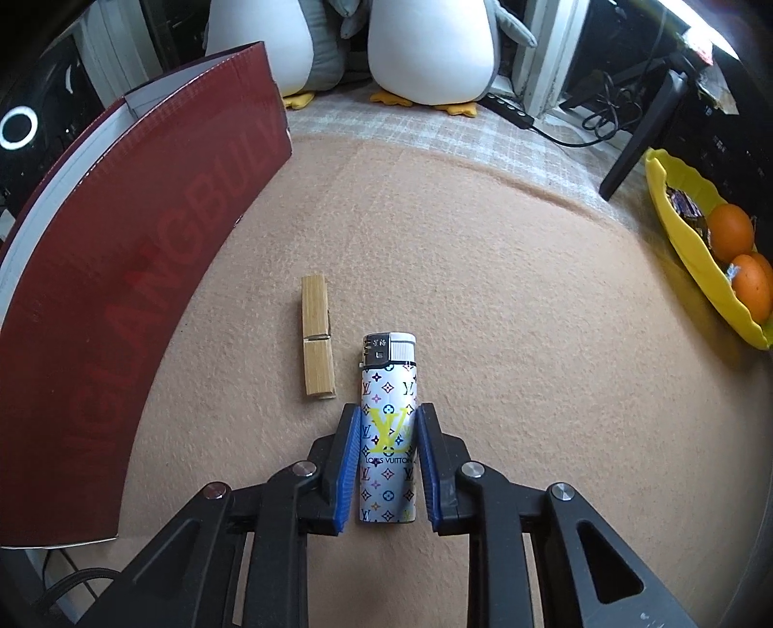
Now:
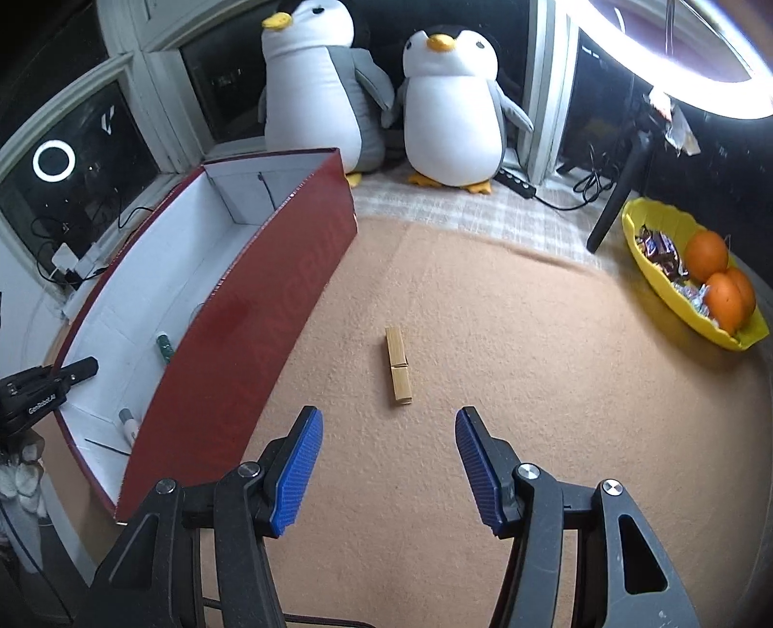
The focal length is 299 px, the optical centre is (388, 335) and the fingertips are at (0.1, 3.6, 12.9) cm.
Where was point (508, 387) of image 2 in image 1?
[492, 377]
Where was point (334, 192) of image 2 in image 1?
[251, 93]
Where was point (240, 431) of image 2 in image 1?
[117, 428]
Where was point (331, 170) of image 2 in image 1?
[247, 65]
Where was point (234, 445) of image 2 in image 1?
[109, 448]
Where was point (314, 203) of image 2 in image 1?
[214, 105]
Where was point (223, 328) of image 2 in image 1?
[63, 293]
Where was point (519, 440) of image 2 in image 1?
[503, 462]
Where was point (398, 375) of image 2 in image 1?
[313, 353]
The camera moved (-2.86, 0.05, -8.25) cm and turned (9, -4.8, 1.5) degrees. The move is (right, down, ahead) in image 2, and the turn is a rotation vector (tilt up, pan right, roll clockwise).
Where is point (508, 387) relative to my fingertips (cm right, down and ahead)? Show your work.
Same point in image 1: (492, 377)
Lens distortion: small
With the camera's turn undone = (492, 377) rotated by (-9, 4.8, -1.5) degrees = (527, 425)
Shift in y = 425 - 387 = 38 px
Pixels from centre = 425 - 335 = 90 px
Depth = (focal length × move down - pixels from centre × move ahead) / shift = (299 × 0.05 - 90 × (-8.25)) / 38 = (14.95 - (-742.5)) / 38 = 757.45 / 38 = 19.9 cm
Right of the camera ≈ 8.6 cm
Down from the camera ≈ 3.7 cm
Offset = (right, down, depth) - fingertips = (8.6, 3.7, 19.9) - (0.1, 3.6, 12.9) = (8.5, 0.1, 7.0) cm
If I closed now, would that point be between the fingertips? no
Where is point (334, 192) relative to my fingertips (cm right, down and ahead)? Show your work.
Same point in image 1: (251, 93)
Lens distortion: too large to triangulate
Depth by eye ≈ 23.1 cm
Right of the camera ≈ -4.6 cm
Down from the camera ≈ -12.2 cm
Offset = (right, down, depth) - fingertips = (-4.6, -12.2, 23.1) - (0.1, 3.6, 12.9) = (-4.7, -15.8, 10.2) cm
If I closed now, would that point be between the fingertips? no
